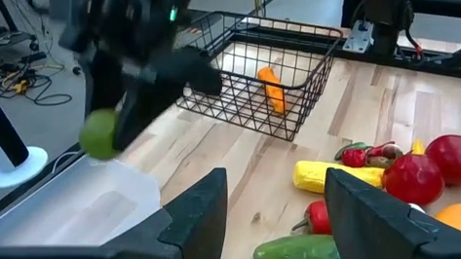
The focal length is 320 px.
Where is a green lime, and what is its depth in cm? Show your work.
Pixel: (101, 122)
Edges: (97, 110), (99, 159)
Apparent span = sqrt((99 - 97)^2 + (159 - 110)^2) = 49 px
Real span ≈ 4.5 cm
Depth = focal length * real span / apparent span = 320 * 4.5 / 49 = 29.4 cm
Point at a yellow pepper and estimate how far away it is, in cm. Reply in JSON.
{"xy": [309, 170], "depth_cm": 41.8}
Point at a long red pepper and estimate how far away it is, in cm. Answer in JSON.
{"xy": [316, 220], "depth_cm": 36.7}
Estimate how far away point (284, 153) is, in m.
0.496
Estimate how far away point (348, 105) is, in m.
0.588
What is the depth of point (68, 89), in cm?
231.1
